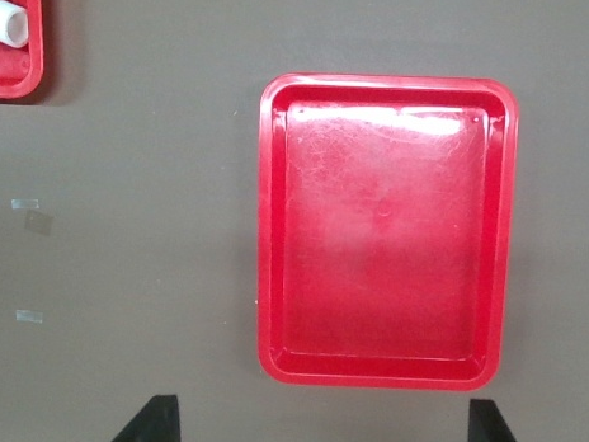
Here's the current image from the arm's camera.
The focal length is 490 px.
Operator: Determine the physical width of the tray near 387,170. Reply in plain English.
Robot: Best guess: 26.2cm.
